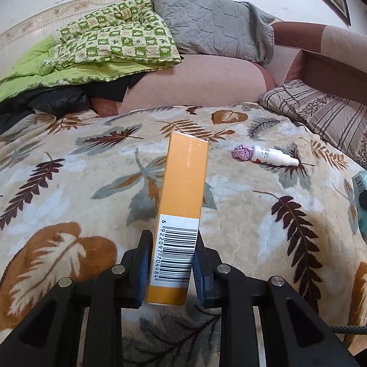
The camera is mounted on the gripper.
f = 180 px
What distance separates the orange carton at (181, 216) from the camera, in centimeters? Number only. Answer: 9.5
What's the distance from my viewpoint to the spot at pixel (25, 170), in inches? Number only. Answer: 9.3
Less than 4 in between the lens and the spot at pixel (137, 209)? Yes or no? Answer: No
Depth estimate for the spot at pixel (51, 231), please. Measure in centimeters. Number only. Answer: 15.5
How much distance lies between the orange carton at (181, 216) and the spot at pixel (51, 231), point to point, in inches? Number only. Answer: 6.4
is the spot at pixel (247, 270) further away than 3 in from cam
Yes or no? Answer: Yes
